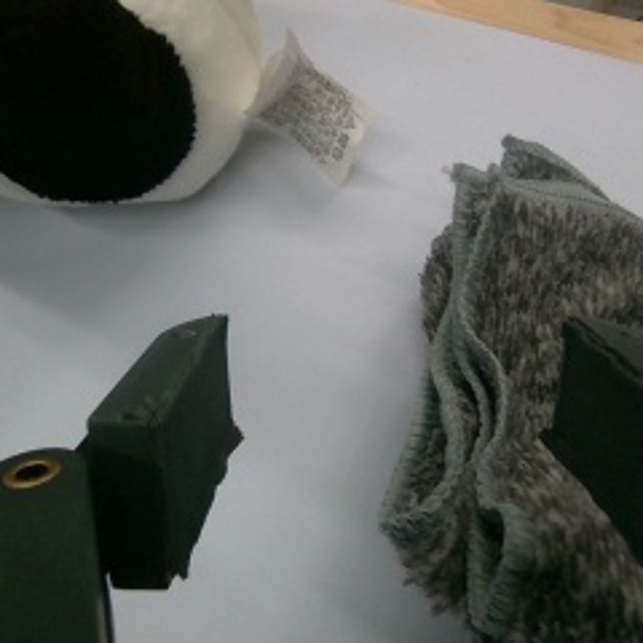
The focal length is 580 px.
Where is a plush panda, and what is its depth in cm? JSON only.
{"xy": [22, 92], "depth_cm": 16.6}
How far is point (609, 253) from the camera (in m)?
0.165
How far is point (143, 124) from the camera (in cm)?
19.1
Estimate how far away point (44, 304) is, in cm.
22.5
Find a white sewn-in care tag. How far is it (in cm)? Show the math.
Pixel: (314, 113)
Opposite edges: (269, 72), (358, 141)
Size in pixels = √((358 − 269)² + (141 − 72)²) = 113 px
Physical size ≈ 4.6 cm
Distance from the camera = focal length × physical size / size in pixels = 580 × 4.6 / 113 = 23.6 cm
